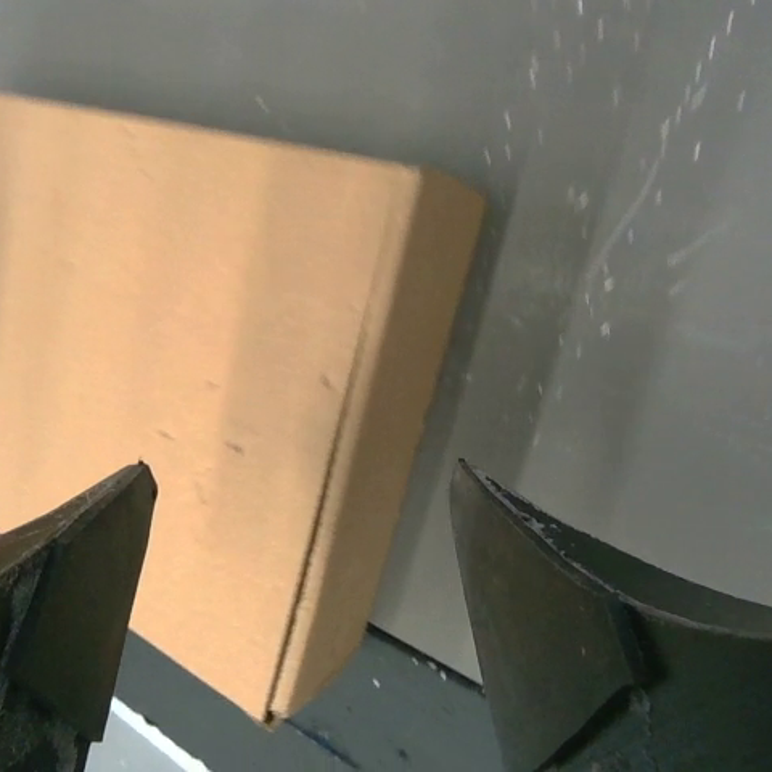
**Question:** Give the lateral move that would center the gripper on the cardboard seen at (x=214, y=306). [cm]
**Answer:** Left 2.9 centimetres

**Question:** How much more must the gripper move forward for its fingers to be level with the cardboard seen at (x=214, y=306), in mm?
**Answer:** Approx. 71 millimetres

